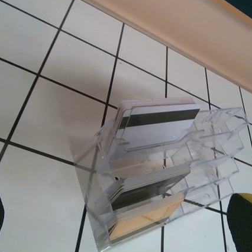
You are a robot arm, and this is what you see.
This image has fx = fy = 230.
**Question:** What's the hand-relative offset to the tan card near <145, 221>? (in centimetres) Just the number. Use signs: + is right and down and forward.
**Answer:** (3.1, 12.2, 9.4)

